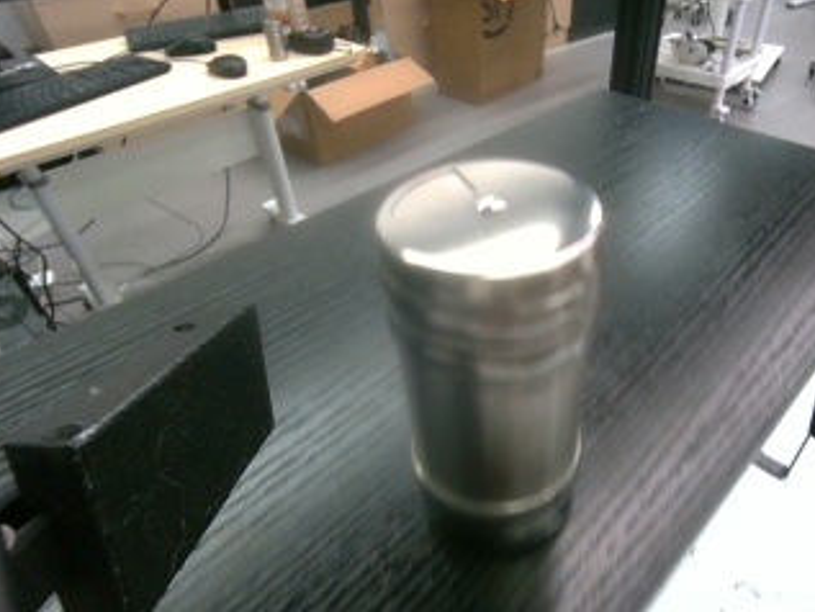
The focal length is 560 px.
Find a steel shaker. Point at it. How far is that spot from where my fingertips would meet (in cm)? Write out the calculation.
Where the fingertips would meet: pixel (532, 341), depth ≈ 11.4 cm
Steel shaker: pixel (489, 348), depth ≈ 9.1 cm
Forward = object depth - fingertip depth = 9.1 - 11.4 = -2.3 cm
Right of the fingertips ≈ -0.9 cm
Down from the fingertips ≈ 0.0 cm
Total distance = √(forward² + right² + down²) = √((-2.3)² + (-0.9)² + 0.0²) = 2.5 cm
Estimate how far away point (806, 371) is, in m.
0.17
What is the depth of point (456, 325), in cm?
8.9
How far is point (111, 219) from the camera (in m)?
1.96
